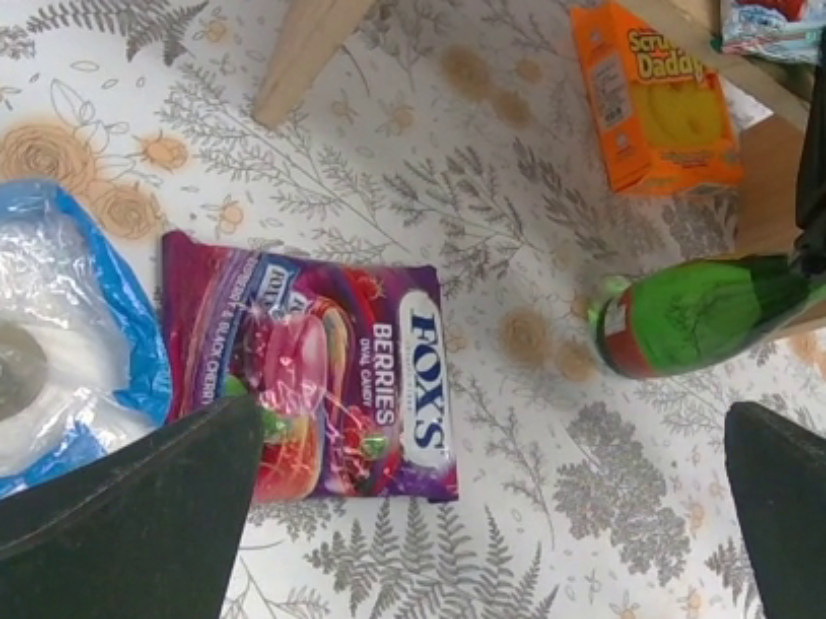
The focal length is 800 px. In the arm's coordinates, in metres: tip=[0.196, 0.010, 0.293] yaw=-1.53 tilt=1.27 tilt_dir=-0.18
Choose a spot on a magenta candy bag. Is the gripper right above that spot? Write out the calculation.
Magenta candy bag: pixel (335, 346)
Spot straight below the gripper: (148, 518)
Gap right in the picture ≈ 0.071 m
Gap up in the picture ≈ 0.086 m
Picture right, in the arm's axes = (cos(yaw), sin(yaw)) = (cos(-1.53), sin(-1.53)) = (0.041, -0.999)
Picture up, in the arm's axes = (-sin(yaw), cos(yaw)) = (0.999, 0.041)
Move = gap right × picture right + gap up × picture up = 0.071 × (0.041, -0.999) + 0.086 × (0.999, 0.041) = (0.089, -0.067) m
Goal = tip + move = (0.196, 0.010) + (0.089, -0.067) = (0.285, -0.057) m
Length of the move = √(0.089² + (-0.067)²) = 0.111 m
Lined up (within 0.02 m)? 0.111 ≥ 0.02, so no
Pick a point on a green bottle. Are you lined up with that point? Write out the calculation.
Green bottle: pixel (701, 311)
Spot straight below the gripper: (148, 518)
Gap right in the picture ≈ 0.266 m
Gap up in the picture ≈ 0.125 m
Picture right, in the arm's axes = (cos(yaw), sin(yaw)) = (cos(-1.53), sin(-1.53)) = (0.041, -0.999)
Picture up, in the arm's axes = (-sin(yaw), cos(yaw)) = (0.999, 0.041)
Move = gap right × picture right + gap up × picture up = 0.266 × (0.041, -0.999) + 0.125 × (0.999, 0.041) = (0.136, -0.261) m
Goal = tip + move = (0.196, 0.010) + (0.136, -0.261) = (0.332, -0.251) m
Length of the move = √(0.136² + (-0.261)²) = 0.294 m
Lined up (within 0.02 m)? 0.294 ≥ 0.02, so no
